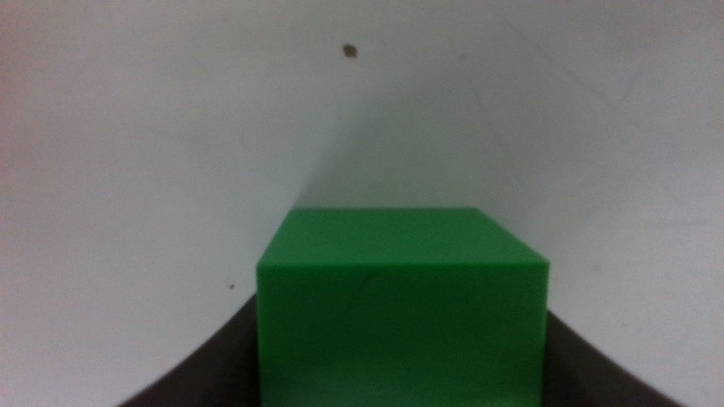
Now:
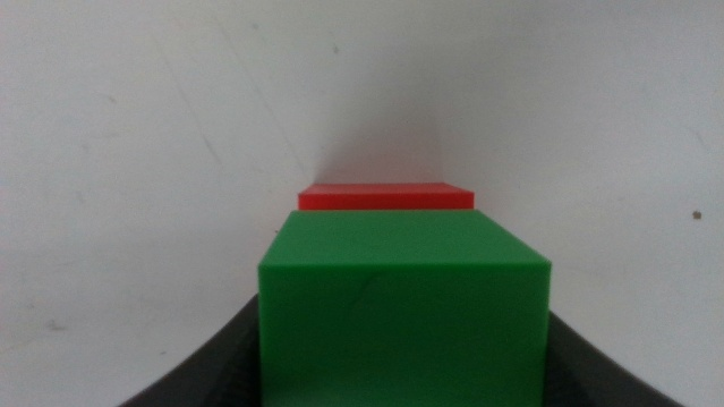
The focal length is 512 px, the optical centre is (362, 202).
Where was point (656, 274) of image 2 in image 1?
[310, 138]
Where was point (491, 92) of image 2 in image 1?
out of view
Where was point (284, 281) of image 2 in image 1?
on the gripper
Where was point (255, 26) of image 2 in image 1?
out of view
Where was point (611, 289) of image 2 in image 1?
[246, 158]
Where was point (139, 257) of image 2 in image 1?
out of view
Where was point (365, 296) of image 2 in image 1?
moved
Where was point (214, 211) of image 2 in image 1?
out of view
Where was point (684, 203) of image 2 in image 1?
[345, 32]
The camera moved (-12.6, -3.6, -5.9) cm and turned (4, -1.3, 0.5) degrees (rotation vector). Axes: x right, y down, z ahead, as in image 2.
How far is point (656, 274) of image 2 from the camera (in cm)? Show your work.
Same point in image 1: (310, 138)
Lens distortion: small
With the camera's turn undone = (310, 138) rotated by (-4, 1.3, -0.5) degrees = (322, 175)
Disparity in x = 322 - 656 = -334 px
Pixels from centre = 322 - 362 = -40 px
Depth = (focal length * move right - pixels from centre * move ahead) / disparity = (512 * (-12.6) - (-40) * (-5.9)) / (-334) = (-6451.2 - 236) / (-334) = -6687.2 / (-334) = 20.0 cm
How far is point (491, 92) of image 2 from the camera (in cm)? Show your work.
Same point in image 1: out of view, so can't triangulate
Estimated depth ≈ 19.1 cm
